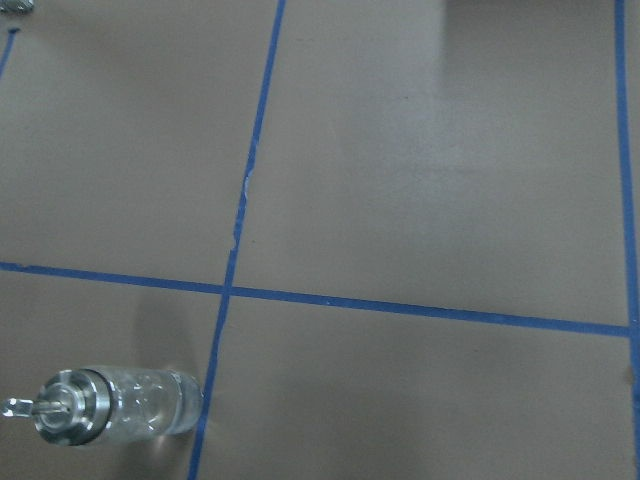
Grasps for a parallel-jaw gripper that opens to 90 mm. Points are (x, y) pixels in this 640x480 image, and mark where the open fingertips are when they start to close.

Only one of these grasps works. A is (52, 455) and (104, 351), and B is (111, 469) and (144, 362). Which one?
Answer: A

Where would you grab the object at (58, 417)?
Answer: [[85, 462], [91, 351]]

